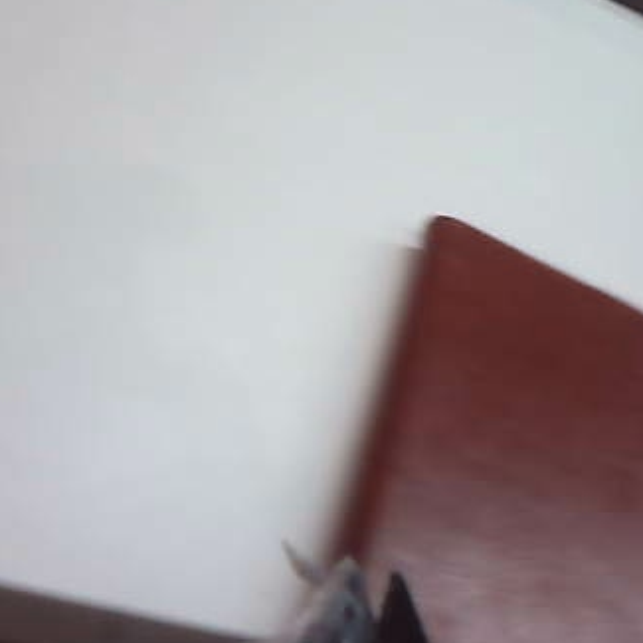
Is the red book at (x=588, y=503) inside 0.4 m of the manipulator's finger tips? yes
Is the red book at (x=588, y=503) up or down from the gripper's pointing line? down
